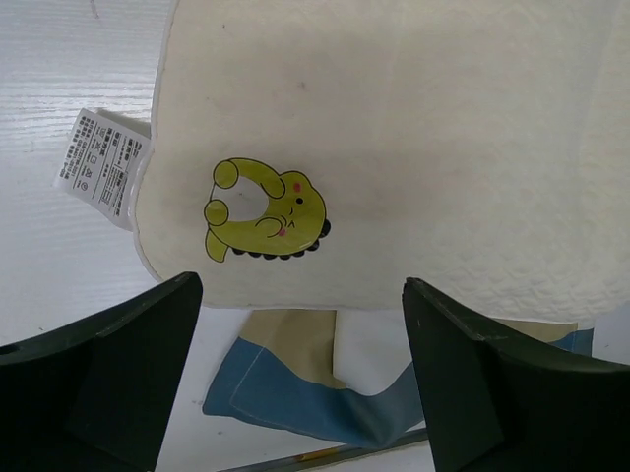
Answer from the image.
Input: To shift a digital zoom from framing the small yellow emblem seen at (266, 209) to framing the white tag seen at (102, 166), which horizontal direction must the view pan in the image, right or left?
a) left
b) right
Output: a
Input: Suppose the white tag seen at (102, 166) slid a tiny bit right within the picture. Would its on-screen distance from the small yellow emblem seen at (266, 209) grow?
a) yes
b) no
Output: b
